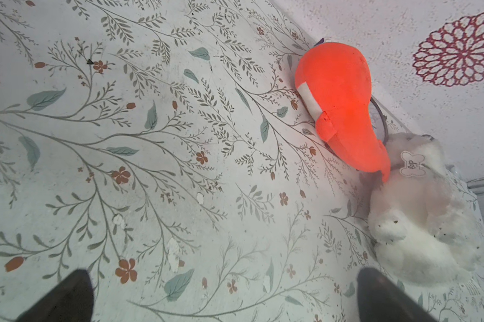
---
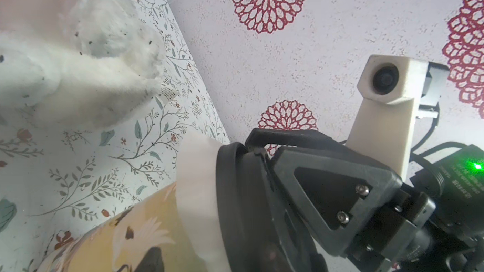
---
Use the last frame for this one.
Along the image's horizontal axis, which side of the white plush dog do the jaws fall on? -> right
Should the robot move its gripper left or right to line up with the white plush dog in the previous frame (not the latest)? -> right
